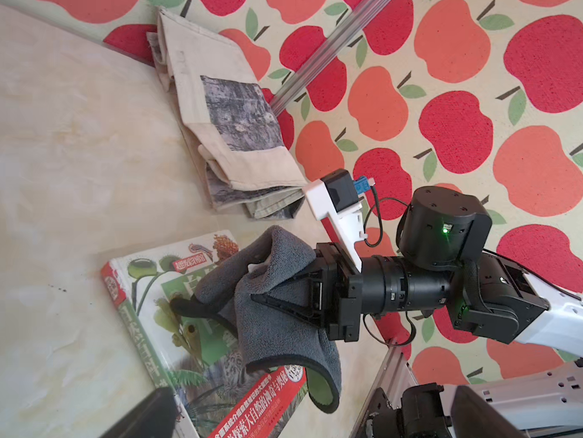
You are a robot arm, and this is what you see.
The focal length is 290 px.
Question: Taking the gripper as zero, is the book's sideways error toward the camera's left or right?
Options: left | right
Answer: left

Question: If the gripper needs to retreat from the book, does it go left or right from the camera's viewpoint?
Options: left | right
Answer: right

